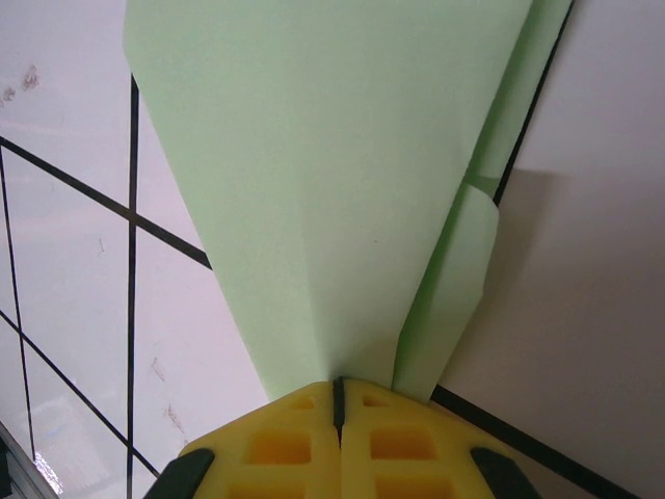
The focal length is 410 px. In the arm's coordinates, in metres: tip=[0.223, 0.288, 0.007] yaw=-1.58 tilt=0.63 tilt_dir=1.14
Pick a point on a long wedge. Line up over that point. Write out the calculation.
Long wedge: at (333, 187)
Going straight down, the gripper lands at: (345, 402)
Gap right in the image ~ 0.001 m
Gap up in the image ~ 0.049 m
Image right, in the arm's axes = (cos(yaw), sin(yaw)) = (cos(-1.58), sin(-1.58)) = (-0.009, -1.000)
Image up, in the arm's axes = (-sin(yaw), cos(yaw)) = (1.000, -0.009)
Move = gap right * image right + gap up * image up = 0.001 * (-0.009, -1.000) + 0.049 * (1.000, -0.009) = (0.049, -0.001) m
New position = tip + move = (0.223, 0.288) + (0.049, -0.001) = (0.272, 0.287) m
Length of the move = sqrt(0.049**2 + (-0.001)**2) = 0.049 m
Lined up before the move (within 0.02 m)? 0.049 >= 0.02, so no
